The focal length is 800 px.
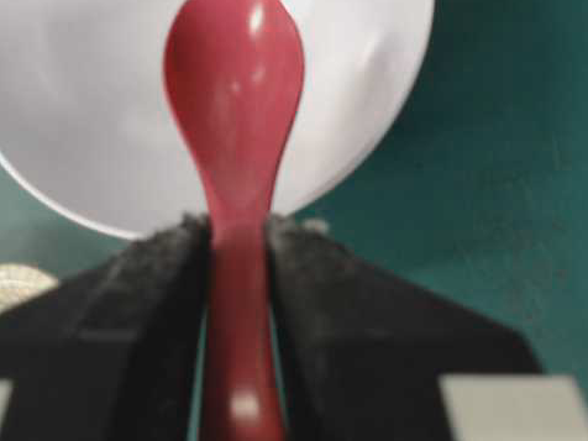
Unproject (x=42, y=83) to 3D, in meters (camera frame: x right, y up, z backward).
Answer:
(-0.087, 0.047, -0.273)

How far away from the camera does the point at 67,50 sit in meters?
0.28

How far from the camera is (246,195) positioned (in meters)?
0.17

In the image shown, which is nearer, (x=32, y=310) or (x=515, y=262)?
(x=32, y=310)

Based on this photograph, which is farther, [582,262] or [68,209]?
[582,262]

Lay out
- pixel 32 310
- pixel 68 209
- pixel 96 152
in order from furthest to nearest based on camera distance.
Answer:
pixel 96 152 > pixel 68 209 > pixel 32 310

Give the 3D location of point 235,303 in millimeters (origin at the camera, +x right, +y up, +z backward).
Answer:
(-11, -16, -151)

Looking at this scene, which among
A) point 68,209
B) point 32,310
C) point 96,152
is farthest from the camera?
point 96,152

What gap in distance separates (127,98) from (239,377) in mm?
173

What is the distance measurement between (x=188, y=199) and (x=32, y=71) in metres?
0.07

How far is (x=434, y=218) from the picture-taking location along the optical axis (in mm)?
291

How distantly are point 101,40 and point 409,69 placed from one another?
0.408 feet

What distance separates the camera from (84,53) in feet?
0.94

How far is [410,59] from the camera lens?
229 mm

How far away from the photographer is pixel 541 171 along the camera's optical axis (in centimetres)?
28.8

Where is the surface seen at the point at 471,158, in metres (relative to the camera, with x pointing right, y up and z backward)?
(0.063, 0.022, -0.291)

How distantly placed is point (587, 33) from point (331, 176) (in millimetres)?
128

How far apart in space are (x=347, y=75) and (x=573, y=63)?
0.284ft

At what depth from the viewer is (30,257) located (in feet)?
1.01

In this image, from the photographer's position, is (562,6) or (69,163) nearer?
(69,163)

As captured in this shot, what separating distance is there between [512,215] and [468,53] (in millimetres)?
62

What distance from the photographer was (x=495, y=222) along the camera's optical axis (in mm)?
288

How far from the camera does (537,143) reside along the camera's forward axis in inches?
11.41
